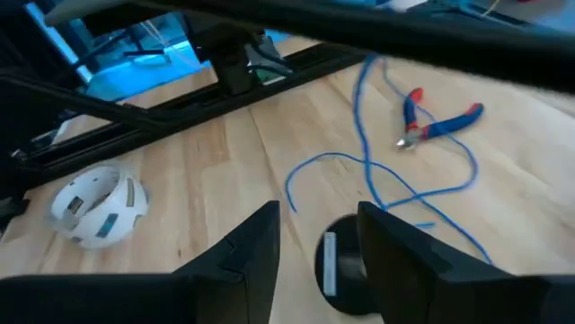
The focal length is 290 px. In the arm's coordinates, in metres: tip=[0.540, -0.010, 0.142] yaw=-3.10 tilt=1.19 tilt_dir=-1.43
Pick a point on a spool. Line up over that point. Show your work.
Spool: at (346, 265)
Where the gripper would land: below the image
Error right in the image ≈ 0.001 m
Error up in the image ≈ 0.051 m
Image right, in the arm's axes = (cos(yaw), sin(yaw)) = (cos(-3.10), sin(-3.10)) = (-0.999, -0.042)
Image up, in the arm's axes = (-sin(yaw), cos(yaw)) = (0.042, -0.999)
Move = error right · image right + error up · image up = 0.001 · (-0.999, -0.042) + 0.051 · (0.042, -0.999) = (0.001, -0.051) m
Goal = tip + move = (0.540, -0.010) + (0.001, -0.051) = (0.541, -0.061) m
Length of the move = √(0.001² + (-0.051)²) = 0.051 m
Lined up before the move (within 0.02 m)? 0.051 ≥ 0.02, so no
